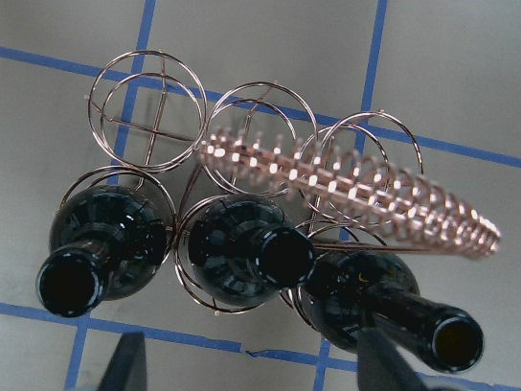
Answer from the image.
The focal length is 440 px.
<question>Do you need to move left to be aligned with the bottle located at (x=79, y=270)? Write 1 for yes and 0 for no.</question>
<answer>1</answer>
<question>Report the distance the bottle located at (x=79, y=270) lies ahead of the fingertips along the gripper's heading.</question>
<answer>Roughly 2.0 cm</answer>
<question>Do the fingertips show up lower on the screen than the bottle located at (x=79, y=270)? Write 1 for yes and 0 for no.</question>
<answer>1</answer>
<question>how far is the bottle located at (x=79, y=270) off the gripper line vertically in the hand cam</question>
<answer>2.3 cm up</answer>
